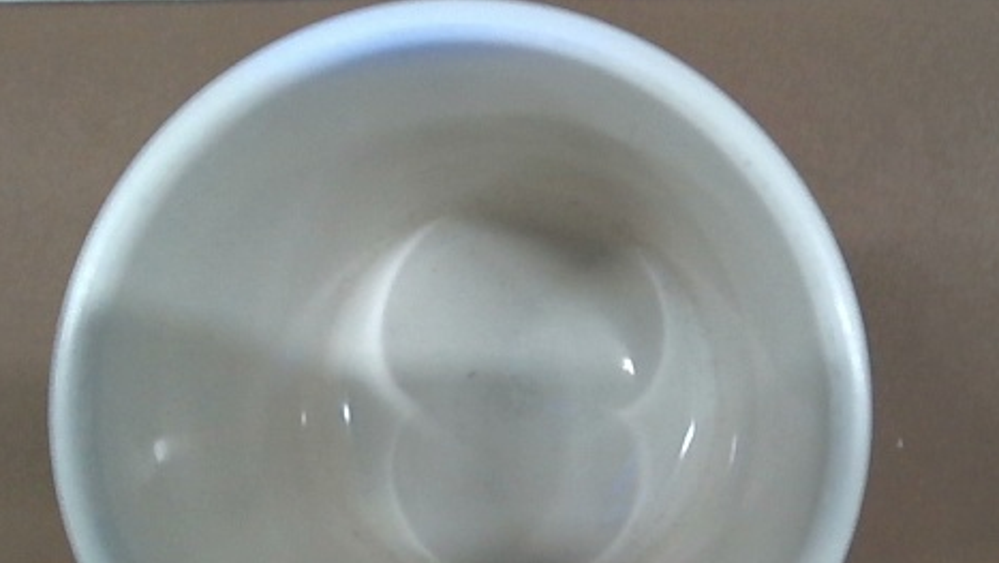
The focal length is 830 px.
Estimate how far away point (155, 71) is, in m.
0.202
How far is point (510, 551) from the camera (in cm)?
17.6
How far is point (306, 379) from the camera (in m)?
0.154
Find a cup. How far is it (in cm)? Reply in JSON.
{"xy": [460, 369], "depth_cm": 17.9}
